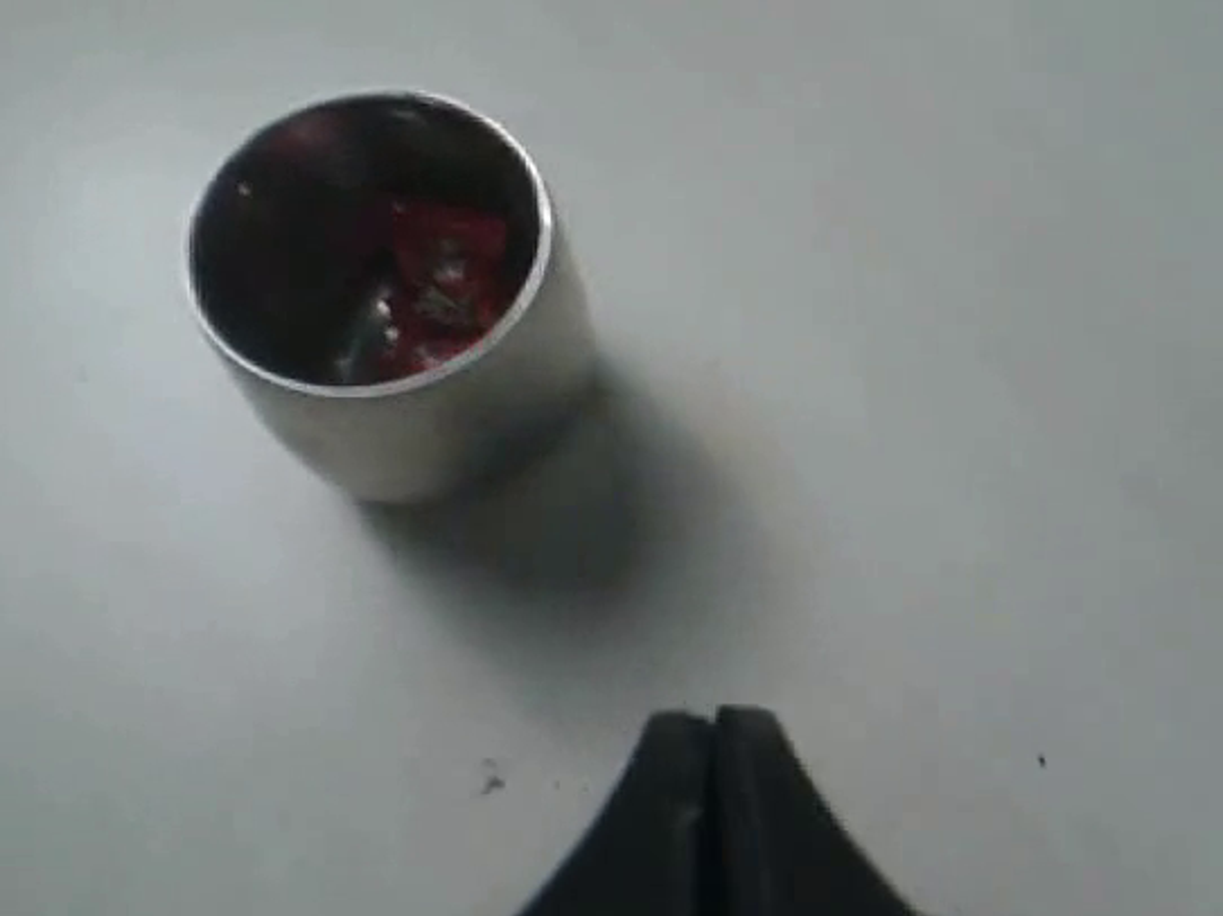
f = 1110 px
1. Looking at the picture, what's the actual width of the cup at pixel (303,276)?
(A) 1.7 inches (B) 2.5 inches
(B)
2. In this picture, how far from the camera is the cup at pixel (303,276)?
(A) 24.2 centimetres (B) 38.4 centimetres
(A)
